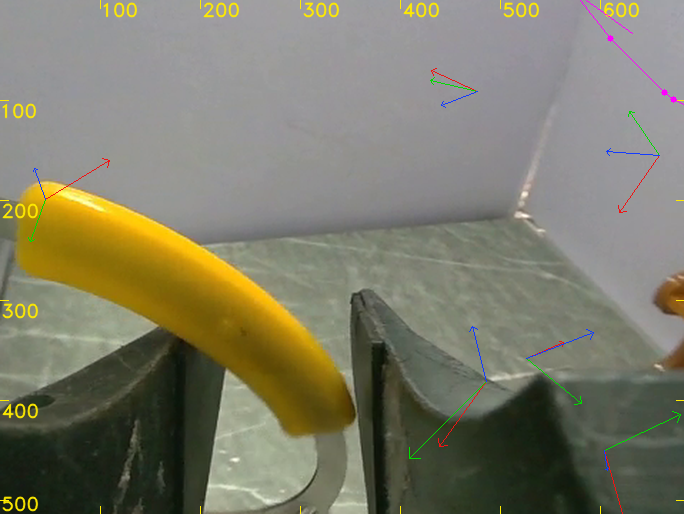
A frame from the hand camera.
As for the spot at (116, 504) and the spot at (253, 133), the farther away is the spot at (253, 133).
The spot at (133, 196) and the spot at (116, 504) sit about 26.6in from each other.
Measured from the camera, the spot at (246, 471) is 18.6in away.
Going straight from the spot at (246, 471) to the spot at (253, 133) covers 15.6in.
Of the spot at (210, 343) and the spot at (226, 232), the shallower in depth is the spot at (210, 343).
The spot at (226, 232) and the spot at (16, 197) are 10.3in apart.
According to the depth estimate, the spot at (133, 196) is 27.1in from the camera.
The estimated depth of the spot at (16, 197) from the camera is 25.2in.
